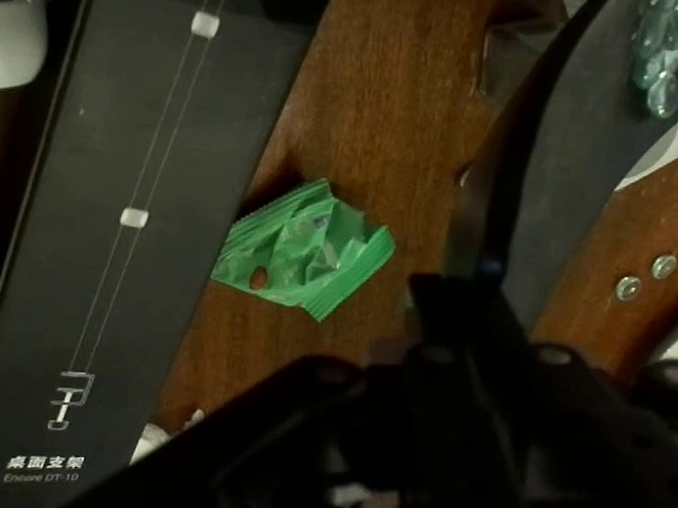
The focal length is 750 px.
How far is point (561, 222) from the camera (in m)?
0.174
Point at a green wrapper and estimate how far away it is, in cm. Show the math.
Position in the image: (306, 253)
Opposite edges: (267, 301), (342, 201)
Size in pixels = √((342 - 267)² + (301 - 201)²) = 125 px
Physical size ≈ 6.9 cm
Depth = focal length · physical size / size in pixels = 750 · 6.9 / 125 = 41.4 cm
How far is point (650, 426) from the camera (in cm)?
10.0
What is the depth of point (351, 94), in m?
0.394
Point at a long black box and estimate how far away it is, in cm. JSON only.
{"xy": [141, 180], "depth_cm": 30.4}
